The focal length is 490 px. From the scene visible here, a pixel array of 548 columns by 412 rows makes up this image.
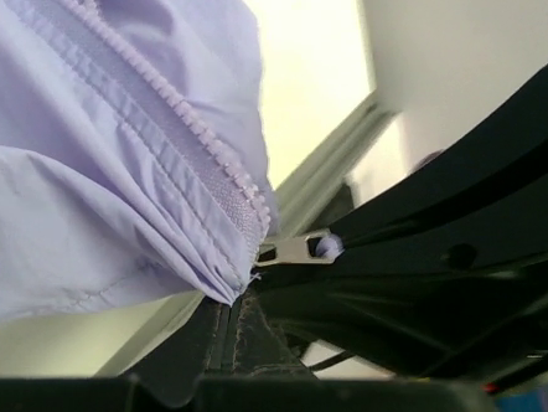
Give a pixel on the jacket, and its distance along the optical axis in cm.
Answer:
(51, 189), 12.2 cm

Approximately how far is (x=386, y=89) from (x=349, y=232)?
0.554 m

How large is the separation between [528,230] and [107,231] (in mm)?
106

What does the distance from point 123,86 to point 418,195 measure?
3.51 inches

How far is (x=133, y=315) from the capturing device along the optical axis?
0.947 feet

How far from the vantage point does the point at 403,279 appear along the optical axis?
139 millimetres

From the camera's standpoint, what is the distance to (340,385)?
0.111 feet

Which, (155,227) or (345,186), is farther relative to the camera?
(345,186)

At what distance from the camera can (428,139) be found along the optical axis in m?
0.680

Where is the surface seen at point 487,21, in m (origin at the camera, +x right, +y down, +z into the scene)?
(0.242, -0.208, 0.576)

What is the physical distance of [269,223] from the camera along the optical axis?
143 millimetres

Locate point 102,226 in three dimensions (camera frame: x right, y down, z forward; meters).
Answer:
(-0.045, 0.005, 0.127)

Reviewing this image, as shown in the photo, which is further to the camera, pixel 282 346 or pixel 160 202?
pixel 160 202

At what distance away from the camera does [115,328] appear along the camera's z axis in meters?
0.277

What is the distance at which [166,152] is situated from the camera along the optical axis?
0.126 metres

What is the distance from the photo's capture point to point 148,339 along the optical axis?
298mm

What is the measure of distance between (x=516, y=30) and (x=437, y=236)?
528 millimetres
